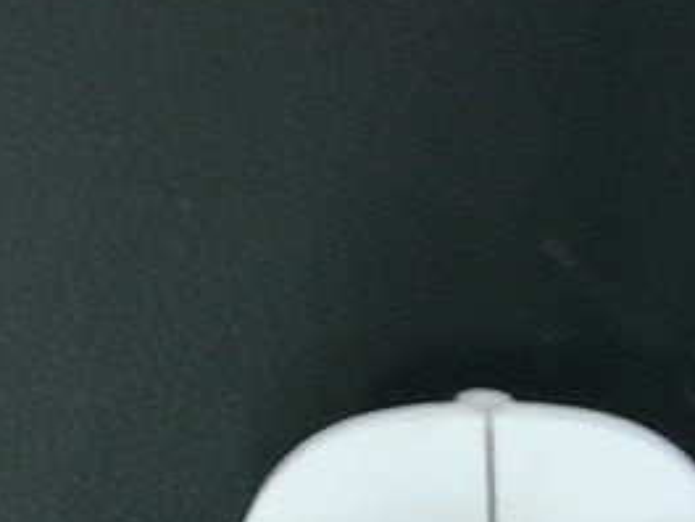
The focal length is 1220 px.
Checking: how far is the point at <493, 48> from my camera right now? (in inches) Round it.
approximately 5 in
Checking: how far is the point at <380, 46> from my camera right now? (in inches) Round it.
approximately 5 in
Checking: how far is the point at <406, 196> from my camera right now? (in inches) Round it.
approximately 5 in
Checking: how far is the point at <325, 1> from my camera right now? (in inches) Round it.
approximately 5 in
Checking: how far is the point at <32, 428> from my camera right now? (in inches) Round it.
approximately 6 in
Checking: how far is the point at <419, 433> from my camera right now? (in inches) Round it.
approximately 5 in
